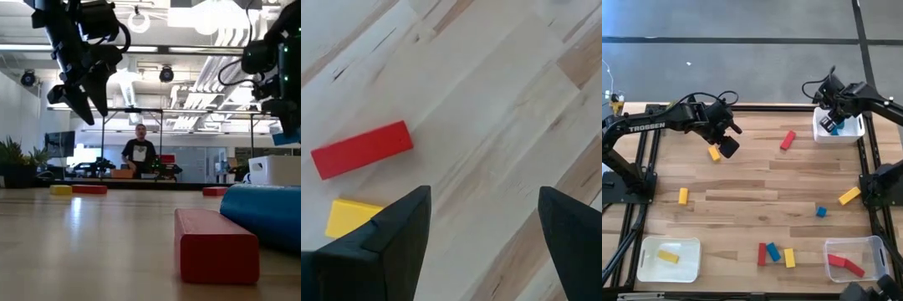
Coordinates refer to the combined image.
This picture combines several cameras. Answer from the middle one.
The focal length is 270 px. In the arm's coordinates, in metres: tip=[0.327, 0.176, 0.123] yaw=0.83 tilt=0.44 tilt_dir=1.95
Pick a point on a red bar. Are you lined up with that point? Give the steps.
Red bar: at (361, 149)
Going straight down, the gripper lands at: (446, 181)
Error right in the picture ≈ -0.070 m
Error up in the picture ≈ 0.026 m
Picture right, in the arm's axes = (cos(yaw), sin(yaw)) = (cos(0.83), sin(0.83)) = (0.675, 0.738)
Picture up, in the arm's axes = (-sin(yaw), cos(yaw)) = (-0.738, 0.675)
Move = error right × picture right + error up × picture up = -0.070 × (0.675, 0.738) + 0.026 × (-0.738, 0.675) = (-0.066, -0.034) m
Target = tip + move = (0.327, 0.176) + (-0.066, -0.034) = (0.261, 0.142) m
Distance to move = √((-0.066)² + (-0.034)²) = 0.074 m
Lined up (within 0.02 m)? 0.074 ≥ 0.02, so no
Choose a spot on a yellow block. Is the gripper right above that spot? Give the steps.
Yellow block: at (350, 218)
Going straight down, the gripper lands at: (446, 181)
Error right in the picture ≈ -0.078 m
Error up in the picture ≈ -0.028 m
Picture right, in the arm's axes = (cos(yaw), sin(yaw)) = (cos(0.83), sin(0.83)) = (0.675, 0.738)
Picture up, in the arm's axes = (-sin(yaw), cos(yaw)) = (-0.738, 0.675)
Move = error right × picture right + error up × picture up = -0.078 × (0.675, 0.738) + (-0.028) × (-0.738, 0.675) = (-0.032, -0.076) m
Target = tip + move = (0.327, 0.176) + (-0.032, -0.076) = (0.295, 0.100) m
Distance to move = √((-0.032)² + (-0.076)²) = 0.082 m
Lined up (within 0.02 m)? 0.082 ≥ 0.02, so no
